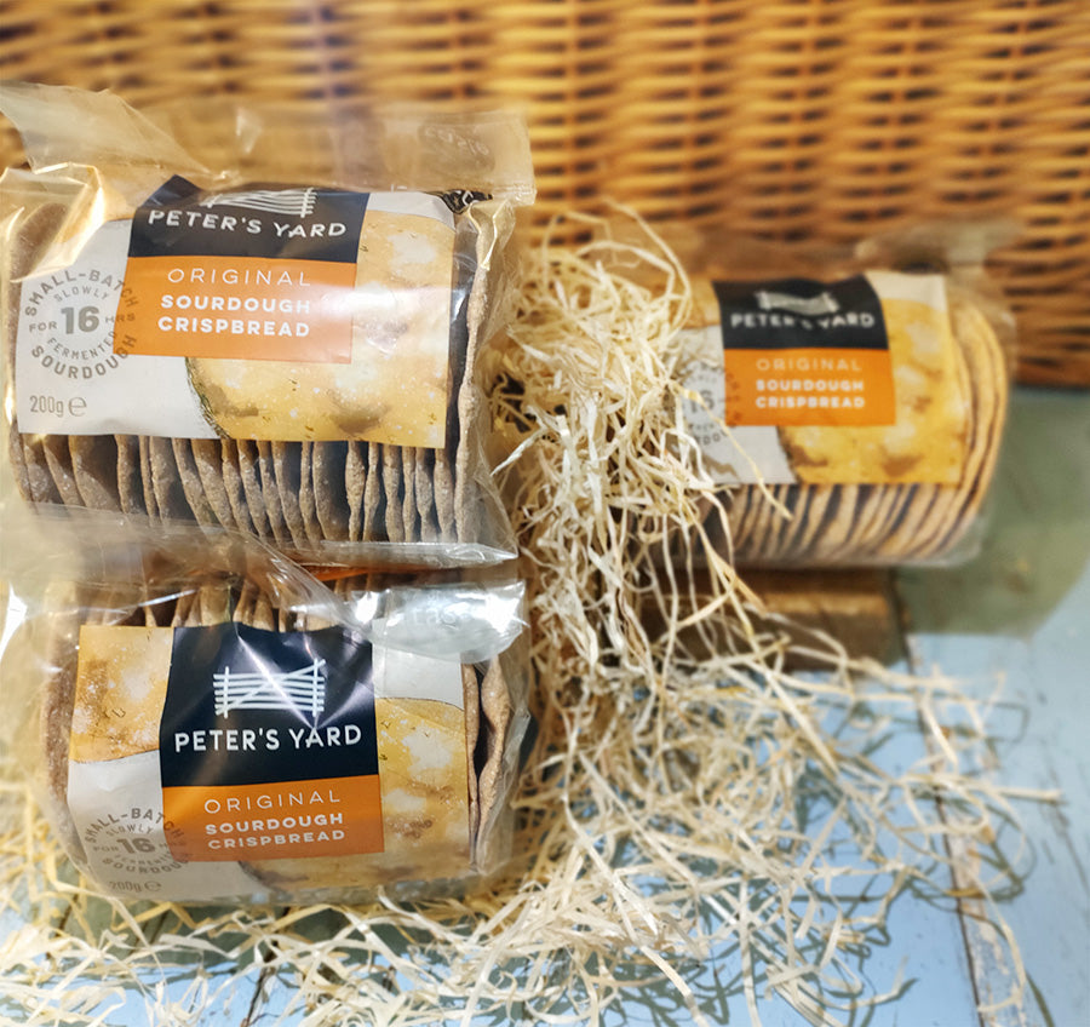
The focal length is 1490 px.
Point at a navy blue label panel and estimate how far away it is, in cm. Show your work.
Position in the image: (250, 222)
Edge pixels: (133, 222), (361, 222)
Span in the image = 361 − 133 = 228 px
Real span ≈ 6.4 cm
Distance from the camera = focal length × real span ÷ span in the image = 1490 × 6.4 ÷ 228 = 41.8 cm
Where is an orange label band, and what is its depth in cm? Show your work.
Position in the image: (237, 309)
Edge pixels: (119, 307), (351, 311)
Span in the image = √((351 − 119)² + (311 − 307)²) = 232 px
Real span ≈ 6.3 cm
Distance from the camera = focal length × real span ÷ span in the image = 1490 × 6.3 ÷ 232 = 40.5 cm
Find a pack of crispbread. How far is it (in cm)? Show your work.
Position in the image: (848, 394)
Edge pixels: (812, 566), (882, 239)
Span in the image = √((882 − 812)² + (566 − 239)²) = 334 px
Real span ≈ 11.1 cm
Distance from the camera = focal length × real span ÷ span in the image = 1490 × 11.1 ÷ 334 = 49.5 cm
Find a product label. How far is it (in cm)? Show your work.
Position in the image: (248, 319)
Edge pixels: (16, 344), (463, 304)
Span in the image = √((463 − 16)² + (344 − 304)²) = 449 px
Real span ≈ 12.2 cm
Distance from the camera = focal length × real span ÷ span in the image = 1490 × 12.2 ÷ 449 = 40.5 cm
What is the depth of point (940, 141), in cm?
54.4
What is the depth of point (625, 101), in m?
0.533
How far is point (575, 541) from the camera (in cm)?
46.2
